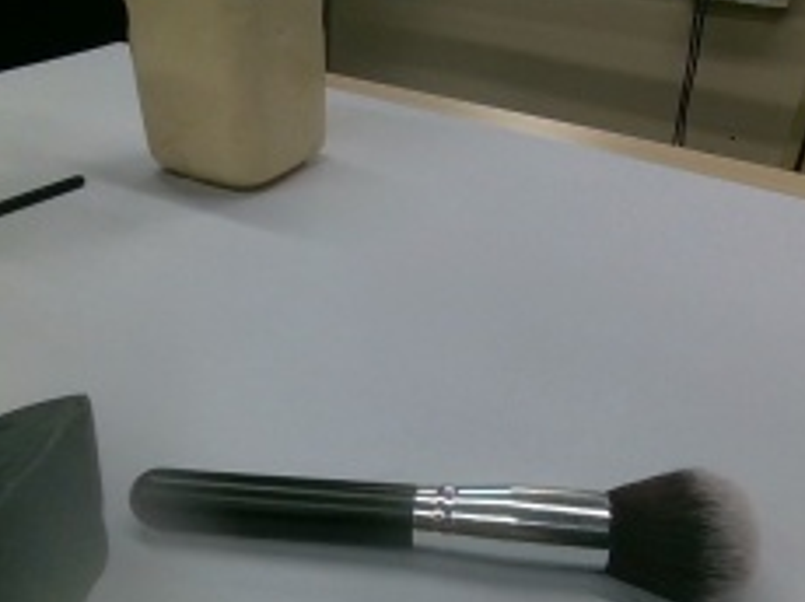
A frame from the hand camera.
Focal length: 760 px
**Question:** Quick question, how long is the handle at pixel <183, 502> (cm)? No need to be exact.
**Answer:** 8 centimeters

**Question:** Give an estimate of the distance between the cup at pixel <222, 5> and the handle at pixel <183, 502>. Measure in cm. No need to be exact.
**Answer:** 25 centimeters

**Question:** What's the distance from my viewpoint to the cup (cm)? No need to be exact.
**Answer:** 35 centimeters

